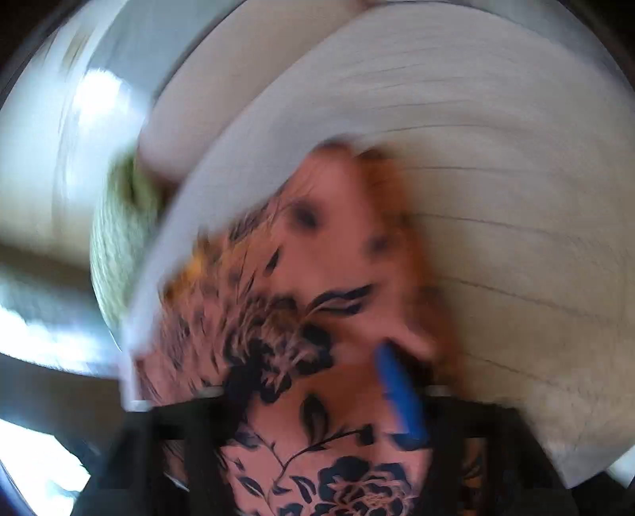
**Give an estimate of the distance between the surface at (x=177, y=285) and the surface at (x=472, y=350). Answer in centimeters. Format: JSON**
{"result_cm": 34.6}

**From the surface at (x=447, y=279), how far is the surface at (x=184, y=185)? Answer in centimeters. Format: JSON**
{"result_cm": 63.5}

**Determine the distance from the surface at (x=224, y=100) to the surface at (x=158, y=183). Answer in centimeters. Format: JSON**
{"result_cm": 31.6}

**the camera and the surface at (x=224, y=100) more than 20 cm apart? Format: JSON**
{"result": true}

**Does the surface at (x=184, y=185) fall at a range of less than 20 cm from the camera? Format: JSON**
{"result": false}

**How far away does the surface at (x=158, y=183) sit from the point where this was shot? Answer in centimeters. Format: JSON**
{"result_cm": 56.5}

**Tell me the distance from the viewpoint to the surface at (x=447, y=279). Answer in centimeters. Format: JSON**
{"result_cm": 11.6}

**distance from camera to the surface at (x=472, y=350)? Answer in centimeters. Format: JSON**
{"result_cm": 9.9}

